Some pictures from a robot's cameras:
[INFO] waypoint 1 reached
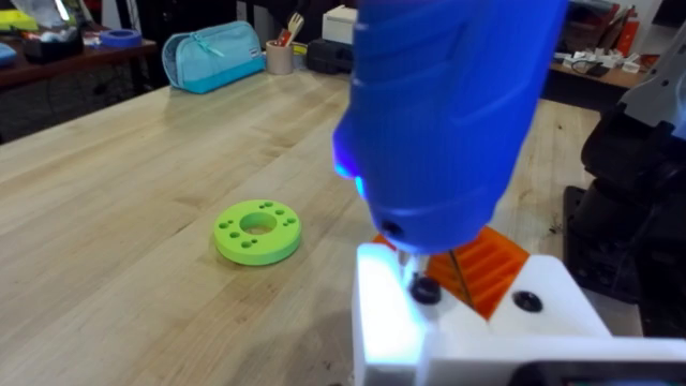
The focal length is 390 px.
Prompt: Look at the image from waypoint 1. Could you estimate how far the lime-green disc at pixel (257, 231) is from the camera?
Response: 41.7cm

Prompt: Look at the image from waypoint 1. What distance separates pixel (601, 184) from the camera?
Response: 42.8cm

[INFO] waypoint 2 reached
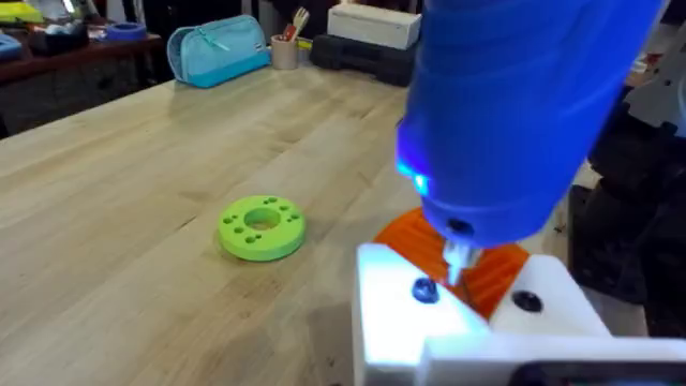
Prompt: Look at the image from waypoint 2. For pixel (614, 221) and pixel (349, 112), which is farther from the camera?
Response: pixel (349, 112)

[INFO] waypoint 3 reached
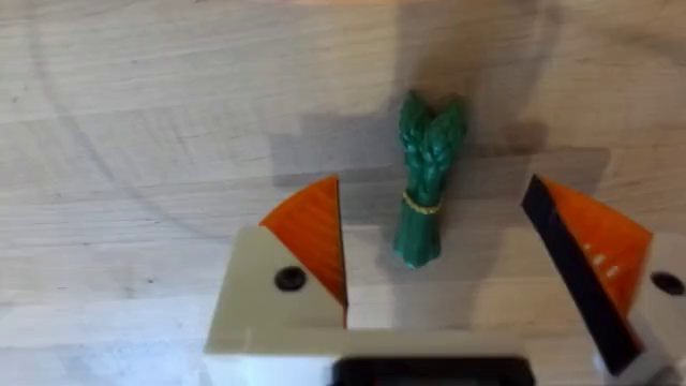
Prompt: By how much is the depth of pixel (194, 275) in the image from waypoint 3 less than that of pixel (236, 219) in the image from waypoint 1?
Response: 15.2cm

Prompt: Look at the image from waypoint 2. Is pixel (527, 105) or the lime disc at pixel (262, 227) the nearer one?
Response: pixel (527, 105)

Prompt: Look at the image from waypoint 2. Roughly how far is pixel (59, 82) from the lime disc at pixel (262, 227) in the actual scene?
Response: 231.5cm

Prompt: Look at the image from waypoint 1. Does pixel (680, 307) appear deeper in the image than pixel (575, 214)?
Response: no

